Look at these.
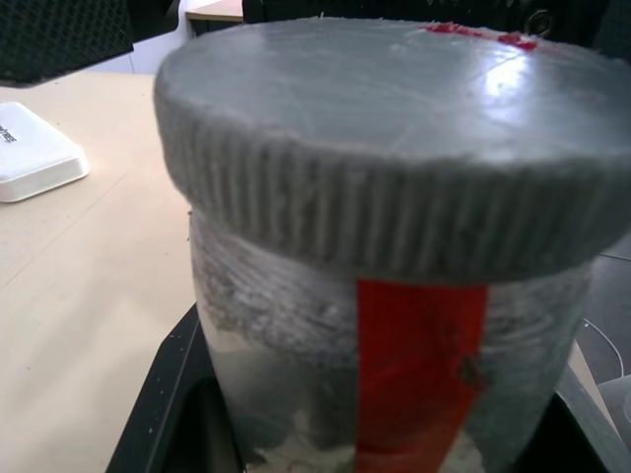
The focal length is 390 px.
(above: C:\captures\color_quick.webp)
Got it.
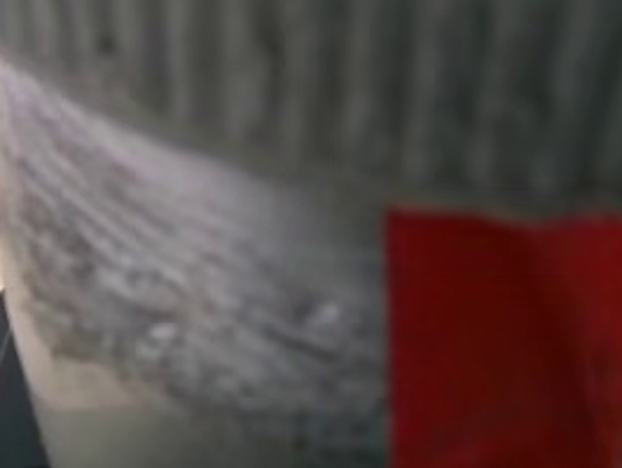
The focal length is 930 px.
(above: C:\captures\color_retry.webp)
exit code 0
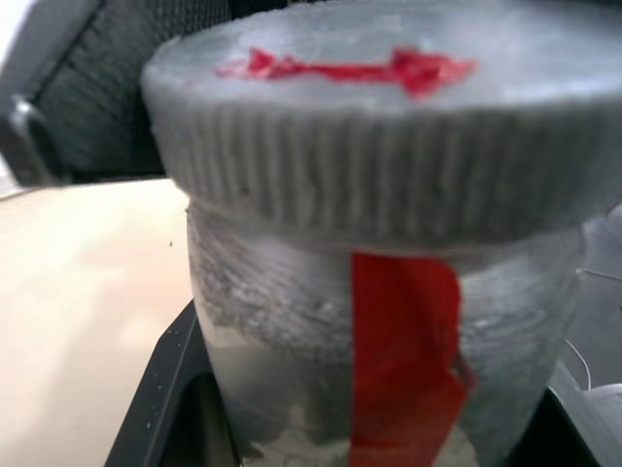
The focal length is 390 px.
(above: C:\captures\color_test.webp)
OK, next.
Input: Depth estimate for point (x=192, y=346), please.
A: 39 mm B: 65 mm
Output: B: 65 mm
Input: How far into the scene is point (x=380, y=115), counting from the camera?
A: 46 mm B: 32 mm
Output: A: 46 mm
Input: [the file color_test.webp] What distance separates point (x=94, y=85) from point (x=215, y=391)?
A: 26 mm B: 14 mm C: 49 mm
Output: C: 49 mm
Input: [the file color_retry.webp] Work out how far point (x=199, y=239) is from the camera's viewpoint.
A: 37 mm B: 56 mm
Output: B: 56 mm
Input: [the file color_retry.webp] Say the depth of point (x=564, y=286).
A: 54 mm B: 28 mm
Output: A: 54 mm
